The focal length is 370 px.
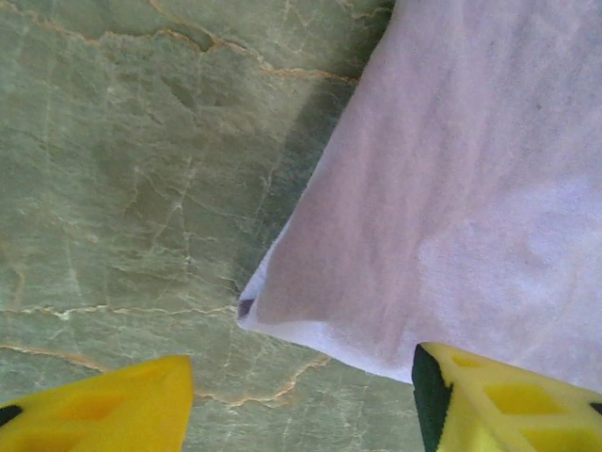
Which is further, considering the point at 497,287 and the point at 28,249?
the point at 497,287

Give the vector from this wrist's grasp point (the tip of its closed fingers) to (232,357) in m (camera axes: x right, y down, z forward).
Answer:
(-0.024, 0.011, 0.037)

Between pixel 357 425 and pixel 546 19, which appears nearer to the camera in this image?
pixel 546 19

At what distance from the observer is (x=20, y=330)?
0.349 ft

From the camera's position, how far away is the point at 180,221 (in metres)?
0.11

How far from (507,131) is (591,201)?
0.06m

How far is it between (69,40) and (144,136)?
2.6 centimetres

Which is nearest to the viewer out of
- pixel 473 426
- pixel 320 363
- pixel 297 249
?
pixel 473 426

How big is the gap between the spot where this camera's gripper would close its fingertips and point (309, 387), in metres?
0.06

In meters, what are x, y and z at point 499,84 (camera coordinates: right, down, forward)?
(0.066, -0.046, 0.119)

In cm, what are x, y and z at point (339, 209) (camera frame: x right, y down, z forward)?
(1.4, -0.6, 12.0)

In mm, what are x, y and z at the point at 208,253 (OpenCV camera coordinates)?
(-27, 8, 114)

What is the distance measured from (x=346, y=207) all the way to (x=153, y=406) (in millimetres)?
77

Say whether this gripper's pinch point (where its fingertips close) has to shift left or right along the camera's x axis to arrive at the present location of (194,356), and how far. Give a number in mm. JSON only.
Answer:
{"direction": "left", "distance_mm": 36}

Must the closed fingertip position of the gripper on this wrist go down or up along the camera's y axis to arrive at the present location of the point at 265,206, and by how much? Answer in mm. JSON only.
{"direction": "up", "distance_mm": 41}

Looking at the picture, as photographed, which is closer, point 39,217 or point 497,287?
point 39,217

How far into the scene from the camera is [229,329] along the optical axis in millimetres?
125

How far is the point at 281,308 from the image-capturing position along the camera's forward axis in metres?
0.13

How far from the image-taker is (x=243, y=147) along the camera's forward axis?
4.12 inches

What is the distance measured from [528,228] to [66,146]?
160 mm

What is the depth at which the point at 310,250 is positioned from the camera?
123 mm

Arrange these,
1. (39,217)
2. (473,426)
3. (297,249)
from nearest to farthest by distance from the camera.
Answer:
1. (473,426)
2. (39,217)
3. (297,249)

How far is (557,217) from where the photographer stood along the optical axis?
0.15m

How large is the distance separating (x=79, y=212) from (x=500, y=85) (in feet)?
0.44

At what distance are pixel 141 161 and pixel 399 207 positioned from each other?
0.08 meters

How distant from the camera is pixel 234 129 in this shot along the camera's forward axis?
10.2 centimetres

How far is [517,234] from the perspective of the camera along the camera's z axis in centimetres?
14.4
